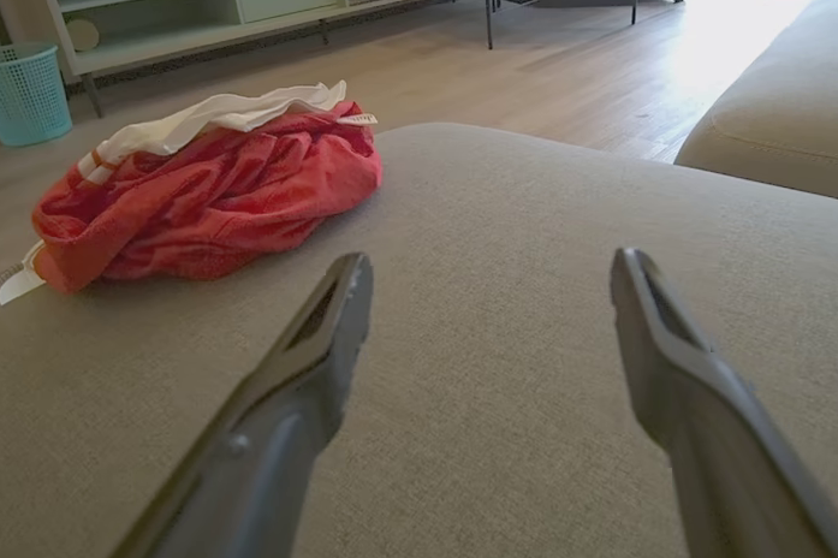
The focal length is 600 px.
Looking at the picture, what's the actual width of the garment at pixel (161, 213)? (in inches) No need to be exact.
I'd say 4 in.
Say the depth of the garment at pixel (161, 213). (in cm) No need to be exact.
Roughly 34 cm from the viewpoint.
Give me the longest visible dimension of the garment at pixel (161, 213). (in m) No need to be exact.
Estimated 0.22 m.
